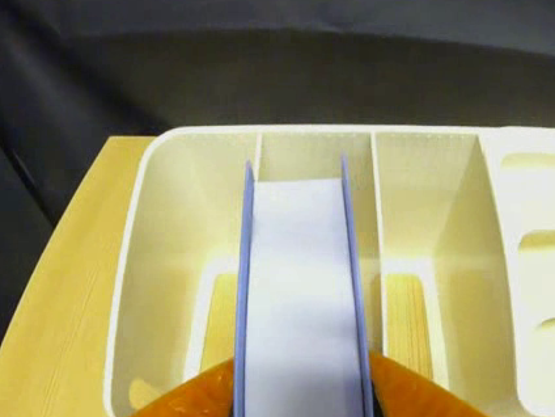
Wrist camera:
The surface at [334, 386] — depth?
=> Approximately 11.1 cm.
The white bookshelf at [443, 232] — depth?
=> Approximately 36.9 cm.
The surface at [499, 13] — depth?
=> Approximately 35.9 cm.
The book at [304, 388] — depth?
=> Approximately 11.0 cm.
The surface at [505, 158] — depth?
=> Approximately 26.9 cm.
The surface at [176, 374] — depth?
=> Approximately 30.5 cm.
